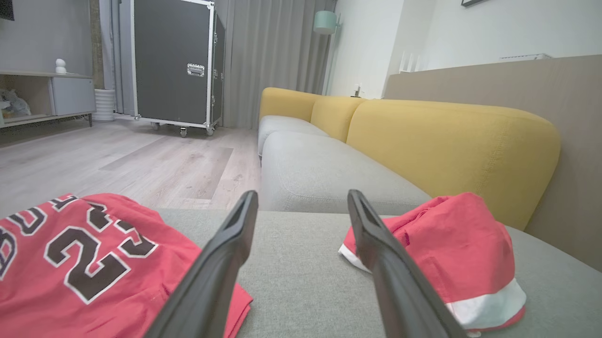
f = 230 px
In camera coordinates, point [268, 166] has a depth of 39.6in.
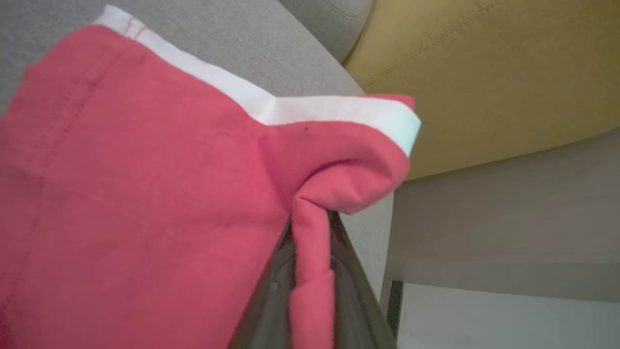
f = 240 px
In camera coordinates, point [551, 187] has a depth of 15.5in.
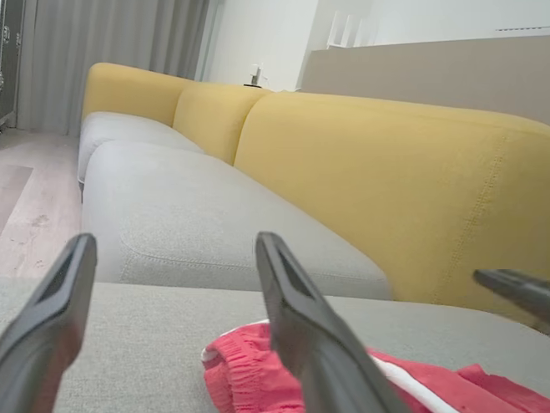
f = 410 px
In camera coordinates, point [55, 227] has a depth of 54.8in.
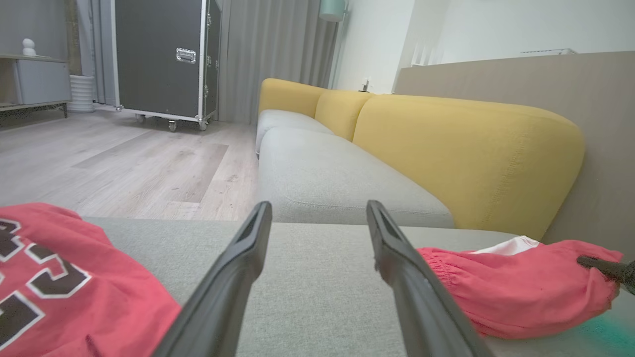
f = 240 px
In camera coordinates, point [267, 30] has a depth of 121.5in.
